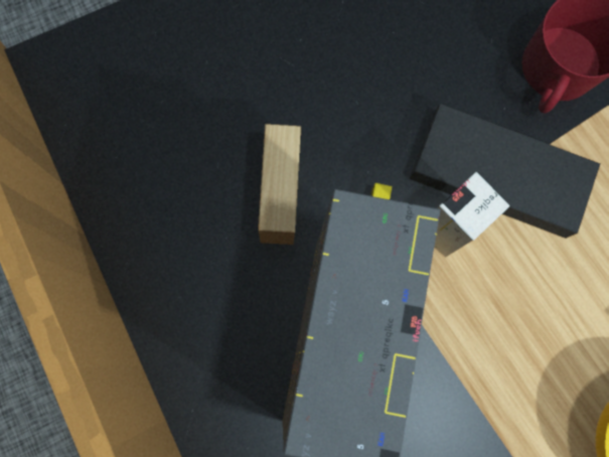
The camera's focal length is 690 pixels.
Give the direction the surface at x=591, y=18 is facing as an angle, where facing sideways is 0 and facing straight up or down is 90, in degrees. 4°
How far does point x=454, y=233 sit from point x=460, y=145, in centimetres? 10.8 cm
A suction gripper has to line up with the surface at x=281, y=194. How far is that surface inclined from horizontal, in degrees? 0°
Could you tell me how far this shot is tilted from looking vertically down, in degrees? 11°
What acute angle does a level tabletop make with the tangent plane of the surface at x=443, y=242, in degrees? 90°
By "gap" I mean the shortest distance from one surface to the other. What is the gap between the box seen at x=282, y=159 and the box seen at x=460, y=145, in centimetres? 11.3 cm
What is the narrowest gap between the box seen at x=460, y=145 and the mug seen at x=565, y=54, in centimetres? 2.7 cm
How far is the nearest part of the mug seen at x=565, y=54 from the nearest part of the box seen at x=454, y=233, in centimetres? 11.8 cm
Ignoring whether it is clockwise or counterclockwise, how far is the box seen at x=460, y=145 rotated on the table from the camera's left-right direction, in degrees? 21°
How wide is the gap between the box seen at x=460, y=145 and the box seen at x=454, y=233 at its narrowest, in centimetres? 0.5 cm
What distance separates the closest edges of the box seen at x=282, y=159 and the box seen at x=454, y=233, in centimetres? 12.2 cm
